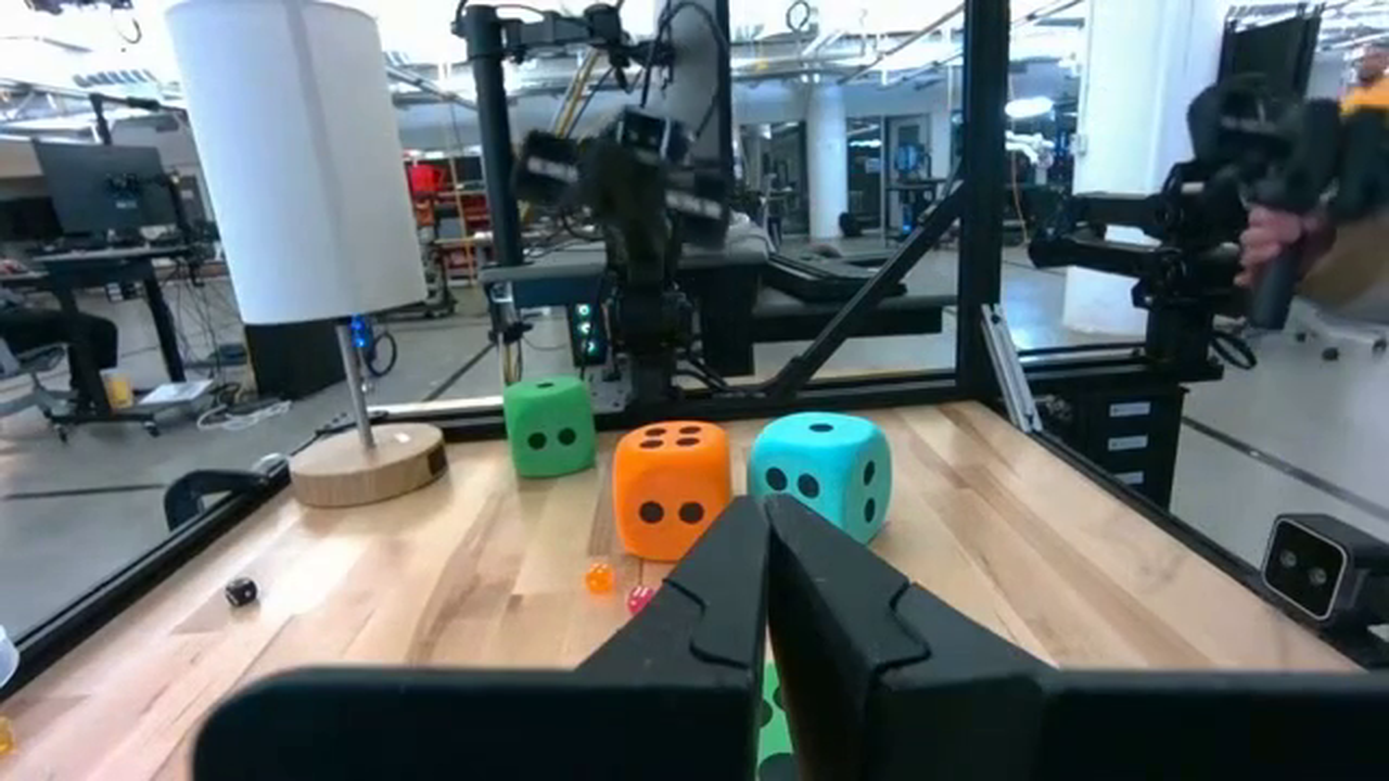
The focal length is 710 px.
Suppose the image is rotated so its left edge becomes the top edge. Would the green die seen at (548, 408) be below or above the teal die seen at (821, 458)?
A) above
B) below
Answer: A
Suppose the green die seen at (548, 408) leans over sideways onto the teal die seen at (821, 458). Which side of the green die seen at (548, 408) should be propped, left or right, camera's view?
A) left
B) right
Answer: B
